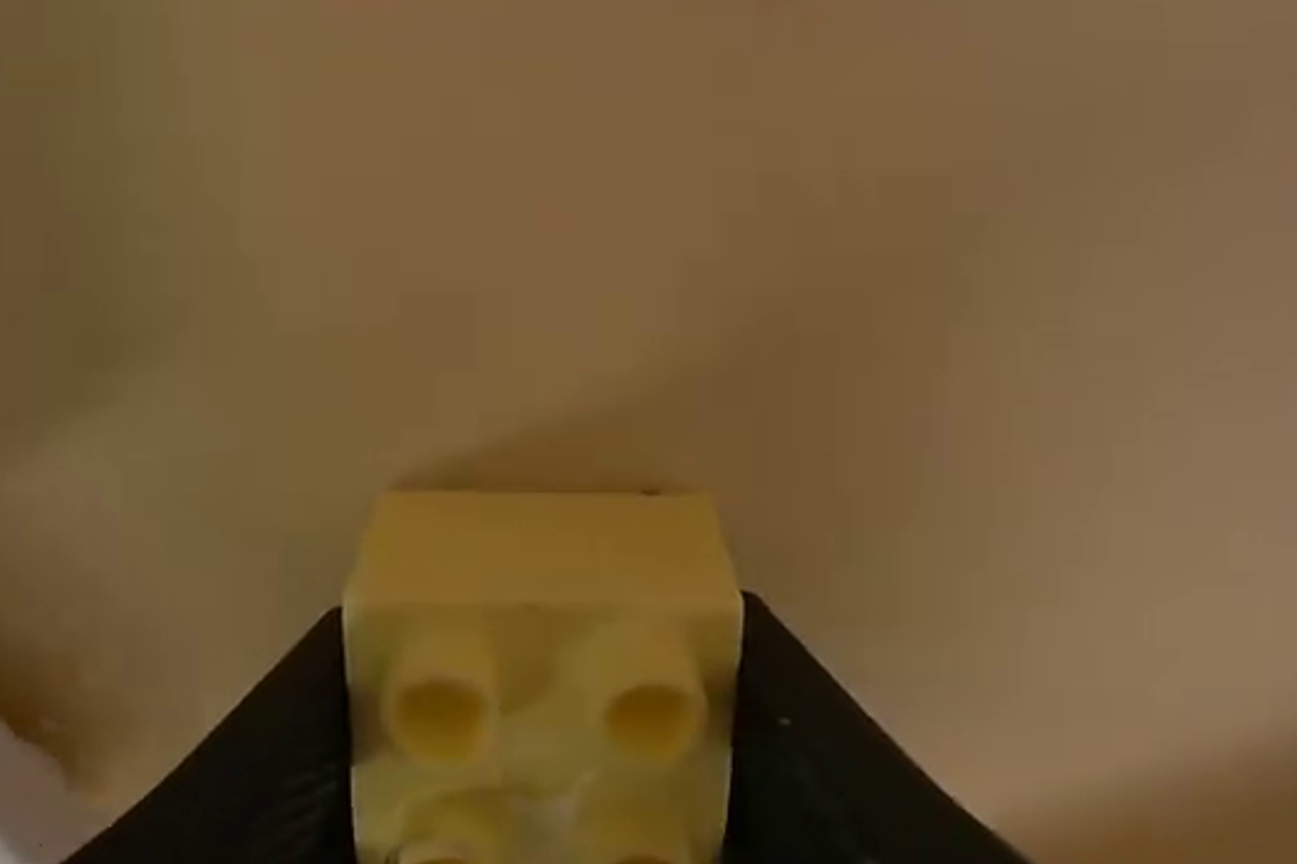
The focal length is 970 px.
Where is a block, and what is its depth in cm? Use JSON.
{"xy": [543, 639], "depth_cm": 7.7}
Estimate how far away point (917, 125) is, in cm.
8.6
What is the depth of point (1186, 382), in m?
0.09
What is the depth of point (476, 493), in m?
0.10
